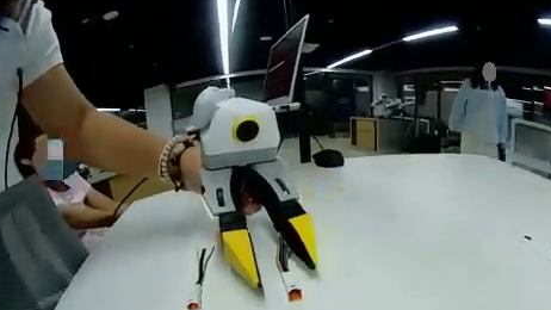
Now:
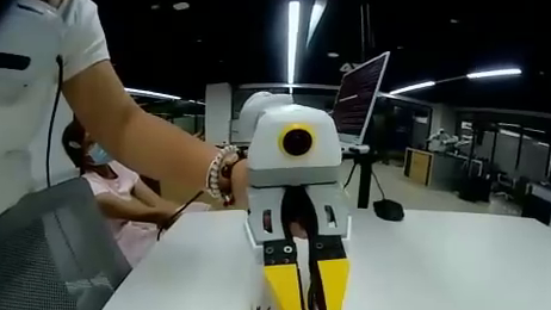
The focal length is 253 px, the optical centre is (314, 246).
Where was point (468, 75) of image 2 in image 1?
[403, 39]
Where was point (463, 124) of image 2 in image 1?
[405, 87]
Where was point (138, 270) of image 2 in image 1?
[96, 253]
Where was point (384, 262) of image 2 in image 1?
[326, 197]
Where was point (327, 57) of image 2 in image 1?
[260, 42]
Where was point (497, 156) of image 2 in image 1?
[444, 113]
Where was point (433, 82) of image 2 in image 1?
[369, 51]
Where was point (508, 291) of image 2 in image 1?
[459, 204]
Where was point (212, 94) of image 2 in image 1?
[152, 98]
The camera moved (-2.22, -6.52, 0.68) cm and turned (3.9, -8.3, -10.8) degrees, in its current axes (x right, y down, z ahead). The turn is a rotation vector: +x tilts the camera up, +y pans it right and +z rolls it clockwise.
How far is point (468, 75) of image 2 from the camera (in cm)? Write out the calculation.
Same point in image 1: (403, 39)
Lens distortion: too large to triangulate
Estimated depth ≈ 332.3 cm
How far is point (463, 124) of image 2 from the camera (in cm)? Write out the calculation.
Same point in image 1: (405, 87)
Lens distortion: too large to triangulate
Estimated depth ≈ 454.1 cm
